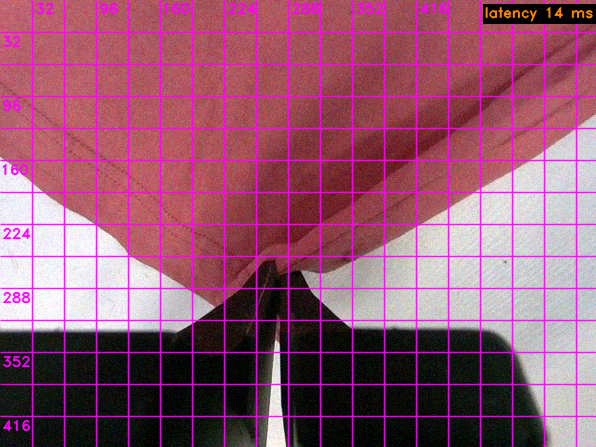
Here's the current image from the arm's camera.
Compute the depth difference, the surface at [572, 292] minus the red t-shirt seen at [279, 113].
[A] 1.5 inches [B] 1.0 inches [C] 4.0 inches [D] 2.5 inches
B
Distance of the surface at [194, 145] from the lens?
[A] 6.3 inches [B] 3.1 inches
A
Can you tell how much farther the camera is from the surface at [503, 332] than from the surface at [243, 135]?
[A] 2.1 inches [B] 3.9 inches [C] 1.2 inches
C
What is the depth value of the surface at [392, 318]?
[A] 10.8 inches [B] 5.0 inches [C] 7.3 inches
C
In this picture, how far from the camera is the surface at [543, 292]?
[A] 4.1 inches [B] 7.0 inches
B
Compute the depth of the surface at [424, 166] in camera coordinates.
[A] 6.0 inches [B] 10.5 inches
A
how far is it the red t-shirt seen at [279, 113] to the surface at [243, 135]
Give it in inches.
0.7 inches
